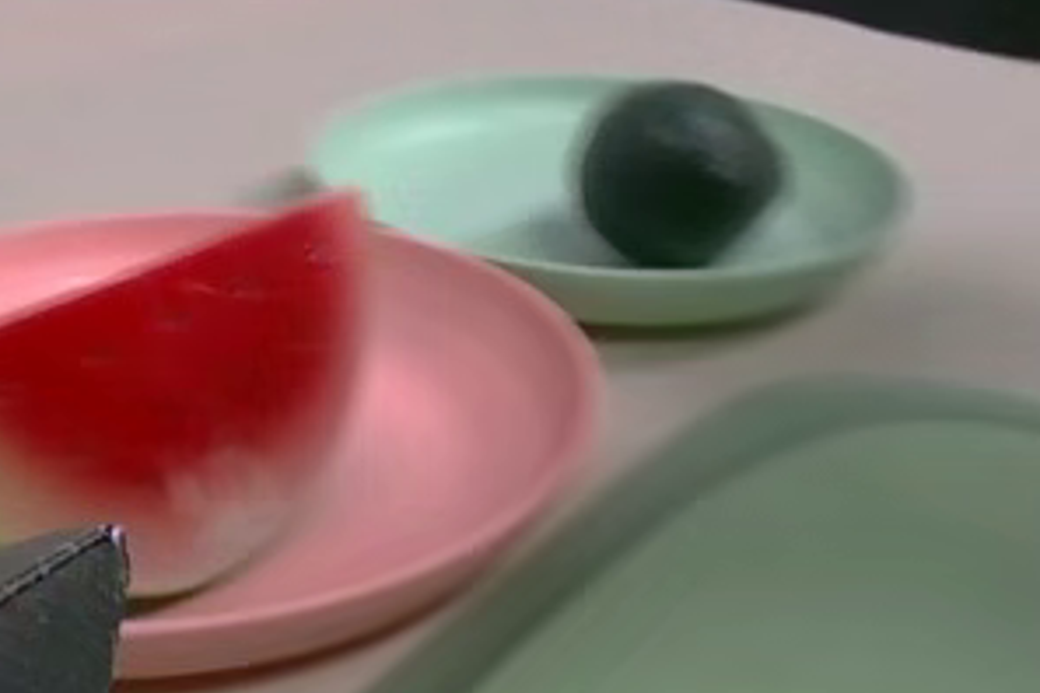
Query: Horizontal centring check: should the avocado move left or right, with the camera held still?
Result: left
Query: is a 29 mm opening between the fingers wide enough for the avocado?
Result: Nope
